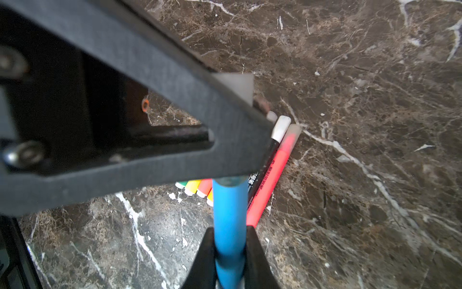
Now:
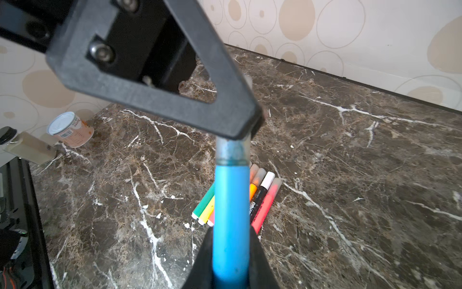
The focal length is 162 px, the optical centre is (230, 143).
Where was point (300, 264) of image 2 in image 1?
[328, 242]
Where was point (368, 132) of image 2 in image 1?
[452, 34]
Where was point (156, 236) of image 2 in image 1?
[136, 210]
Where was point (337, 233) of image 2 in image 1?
[387, 199]
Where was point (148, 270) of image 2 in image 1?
[131, 250]
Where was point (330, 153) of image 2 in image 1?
[381, 78]
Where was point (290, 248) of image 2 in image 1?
[313, 221]
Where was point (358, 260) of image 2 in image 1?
[417, 237]
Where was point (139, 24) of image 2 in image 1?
moved
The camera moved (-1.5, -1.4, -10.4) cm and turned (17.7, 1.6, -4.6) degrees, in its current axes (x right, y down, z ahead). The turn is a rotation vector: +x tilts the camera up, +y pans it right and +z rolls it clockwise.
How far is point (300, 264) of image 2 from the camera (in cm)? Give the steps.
In image 1: (328, 242)
Lens distortion: small, but non-square pixels can throw off triangulation
Estimated depth ≈ 23.7 cm
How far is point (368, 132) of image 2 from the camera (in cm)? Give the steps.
In image 1: (452, 34)
Lens distortion: small, but non-square pixels can throw off triangulation
Estimated depth ≈ 33.0 cm
